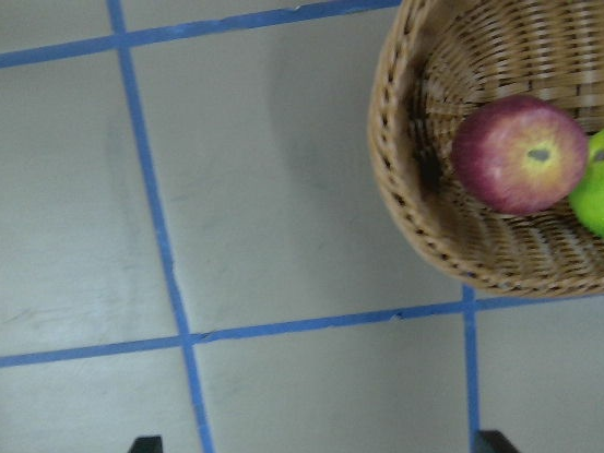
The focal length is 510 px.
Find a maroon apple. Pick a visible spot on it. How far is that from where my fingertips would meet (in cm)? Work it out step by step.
Where the fingertips would meet: at (315, 446), depth ~ 16.0 cm
Maroon apple: at (519, 157), depth ~ 31.0 cm
Forward = object depth - fingertip depth = 31.0 - 16.0 = 15.0 cm
Right of the fingertips ~ 13.6 cm
Down from the fingertips ~ -12.3 cm
Straight-line distance = sqrt(forward**2 + right**2 + down**2) = sqrt(15.0**2 + 13.6**2 + (-12.3)**2) = 23.7 cm
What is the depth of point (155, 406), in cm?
44.0
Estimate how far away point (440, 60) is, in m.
0.36
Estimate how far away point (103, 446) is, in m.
0.45
